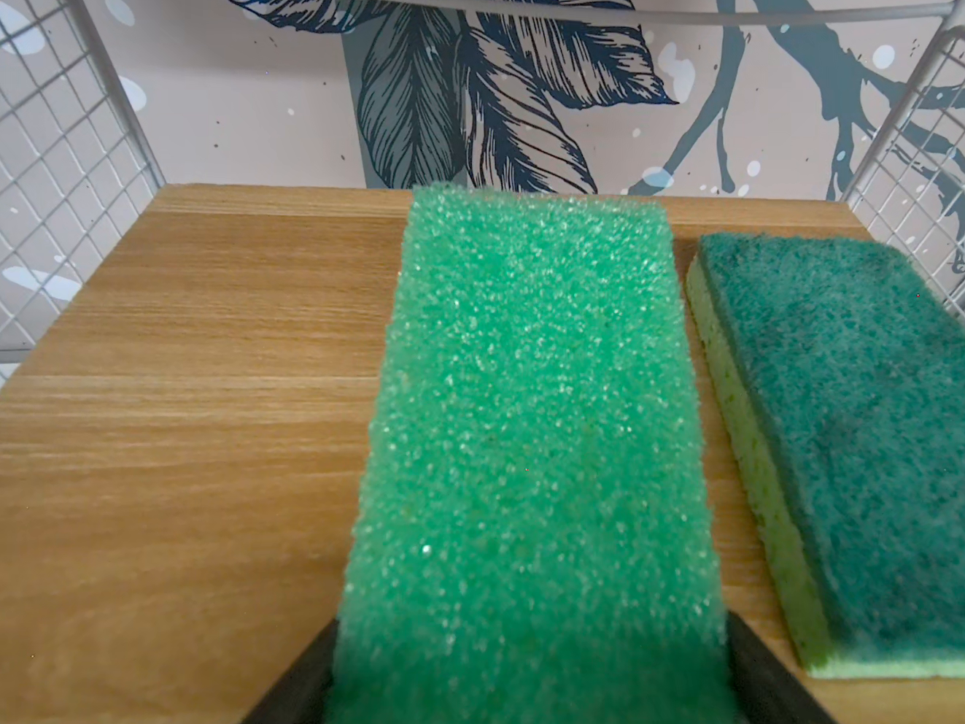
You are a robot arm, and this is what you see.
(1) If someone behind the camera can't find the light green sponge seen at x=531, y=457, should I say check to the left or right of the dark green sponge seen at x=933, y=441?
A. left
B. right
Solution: A
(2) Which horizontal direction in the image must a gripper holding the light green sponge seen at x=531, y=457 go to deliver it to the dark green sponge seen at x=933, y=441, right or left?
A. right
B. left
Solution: A
